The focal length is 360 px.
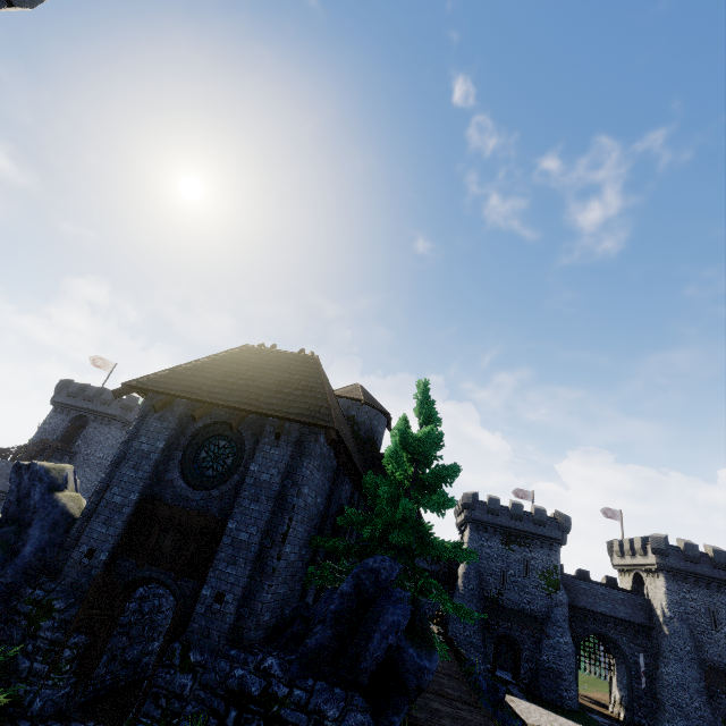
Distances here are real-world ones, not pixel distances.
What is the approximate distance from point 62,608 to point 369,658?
7361 millimetres

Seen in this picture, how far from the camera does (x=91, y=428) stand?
138ft

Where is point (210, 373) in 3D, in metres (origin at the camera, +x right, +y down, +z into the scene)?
(-5.14, 0.36, 12.23)

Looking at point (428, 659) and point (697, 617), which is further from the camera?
point (697, 617)

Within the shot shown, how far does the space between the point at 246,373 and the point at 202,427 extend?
2.22 meters

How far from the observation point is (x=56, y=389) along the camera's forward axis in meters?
44.4

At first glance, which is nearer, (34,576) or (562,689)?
(34,576)

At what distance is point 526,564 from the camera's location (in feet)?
131

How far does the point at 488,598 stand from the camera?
38875 mm

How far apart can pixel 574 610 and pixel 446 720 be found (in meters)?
41.5

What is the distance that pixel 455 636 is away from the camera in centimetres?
3709

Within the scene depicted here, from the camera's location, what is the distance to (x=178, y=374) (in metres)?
12.1

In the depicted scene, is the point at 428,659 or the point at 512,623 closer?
the point at 428,659

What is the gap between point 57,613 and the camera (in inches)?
337

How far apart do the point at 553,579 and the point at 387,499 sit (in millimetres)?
39517

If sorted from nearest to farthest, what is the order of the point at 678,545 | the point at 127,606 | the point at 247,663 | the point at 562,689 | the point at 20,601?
the point at 247,663, the point at 20,601, the point at 127,606, the point at 562,689, the point at 678,545

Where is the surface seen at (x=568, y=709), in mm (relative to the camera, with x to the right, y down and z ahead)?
(18735, 31535, 33031)

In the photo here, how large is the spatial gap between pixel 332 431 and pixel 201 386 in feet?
15.7

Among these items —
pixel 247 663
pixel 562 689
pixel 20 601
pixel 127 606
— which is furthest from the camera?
pixel 562 689

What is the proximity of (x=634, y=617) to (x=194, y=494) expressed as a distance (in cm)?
5019

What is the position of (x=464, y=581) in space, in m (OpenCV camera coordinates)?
(11.03, 23.72, 39.44)

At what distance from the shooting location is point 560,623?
36.9 m

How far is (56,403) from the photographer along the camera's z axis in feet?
145
